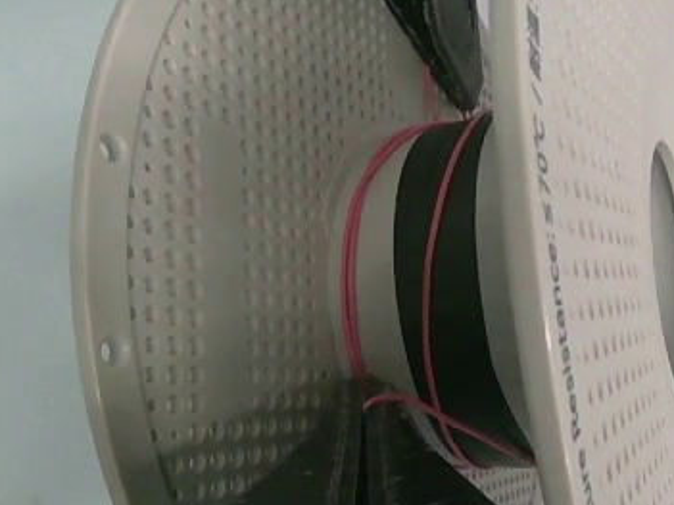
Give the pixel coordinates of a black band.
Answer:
(448, 287)

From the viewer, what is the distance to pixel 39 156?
1.453ft

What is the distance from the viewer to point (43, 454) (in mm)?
369

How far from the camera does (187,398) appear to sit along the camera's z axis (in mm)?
127

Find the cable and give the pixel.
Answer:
(348, 252)

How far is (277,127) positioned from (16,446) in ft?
0.917

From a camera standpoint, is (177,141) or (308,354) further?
(308,354)

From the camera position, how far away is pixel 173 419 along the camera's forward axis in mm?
124

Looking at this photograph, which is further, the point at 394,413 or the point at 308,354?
the point at 308,354

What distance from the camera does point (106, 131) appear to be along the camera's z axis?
0.395 feet

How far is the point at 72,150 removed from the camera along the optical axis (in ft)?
1.506

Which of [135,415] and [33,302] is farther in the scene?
[33,302]

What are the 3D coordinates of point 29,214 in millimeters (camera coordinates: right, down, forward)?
(-169, -21, 423)

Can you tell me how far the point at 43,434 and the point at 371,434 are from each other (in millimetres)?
312

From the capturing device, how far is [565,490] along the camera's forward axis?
0.084 metres

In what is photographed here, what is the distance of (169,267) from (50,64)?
396 millimetres

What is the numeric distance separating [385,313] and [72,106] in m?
0.374

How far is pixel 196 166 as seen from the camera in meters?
0.136

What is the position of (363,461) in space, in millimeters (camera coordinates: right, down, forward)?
(4, 28, 100)
